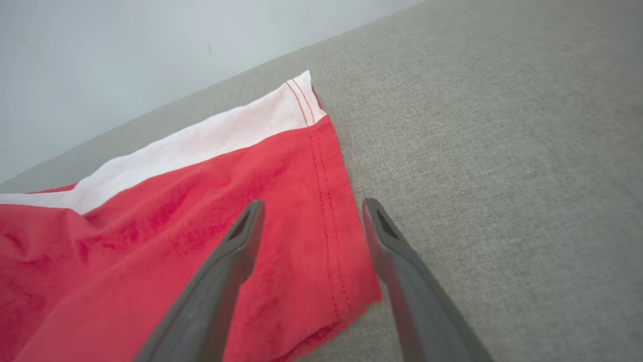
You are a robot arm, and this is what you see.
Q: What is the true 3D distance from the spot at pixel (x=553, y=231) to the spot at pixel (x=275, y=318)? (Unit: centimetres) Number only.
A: 13
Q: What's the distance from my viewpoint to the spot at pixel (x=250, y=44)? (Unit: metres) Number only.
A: 0.41
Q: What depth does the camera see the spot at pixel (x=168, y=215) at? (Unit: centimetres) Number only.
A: 17
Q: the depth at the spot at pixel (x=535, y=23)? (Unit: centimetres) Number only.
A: 18
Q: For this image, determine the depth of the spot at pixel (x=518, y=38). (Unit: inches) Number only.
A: 7
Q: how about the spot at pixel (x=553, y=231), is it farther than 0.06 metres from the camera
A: yes
